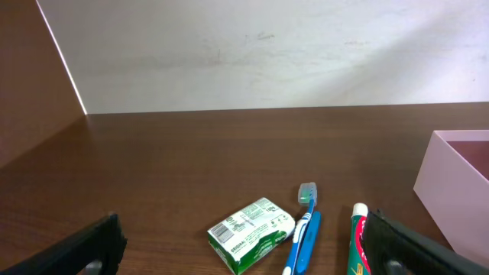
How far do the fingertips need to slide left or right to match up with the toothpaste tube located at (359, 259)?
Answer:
Right 0.112 m
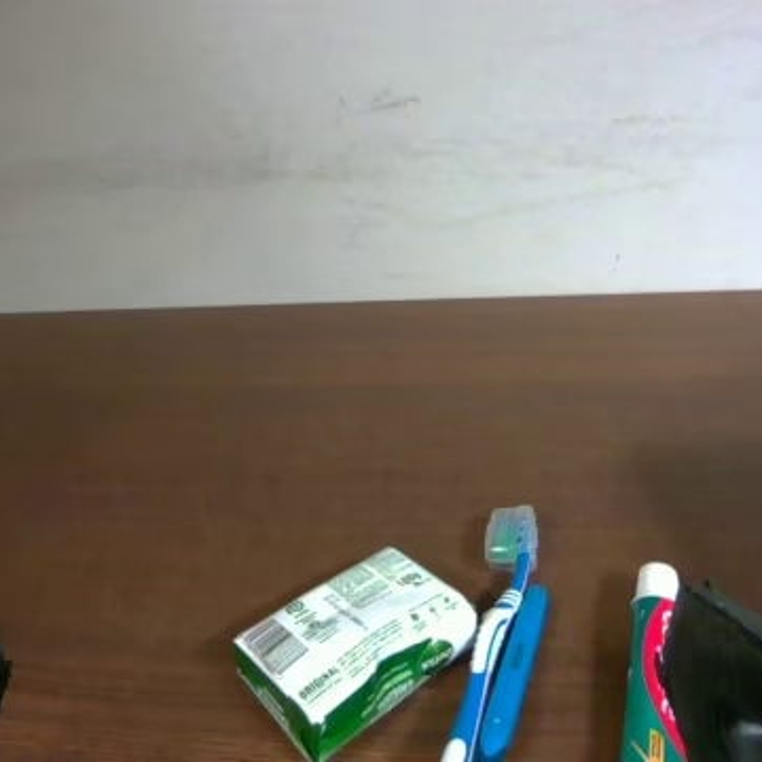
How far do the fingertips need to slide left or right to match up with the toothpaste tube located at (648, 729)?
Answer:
Right 0.109 m
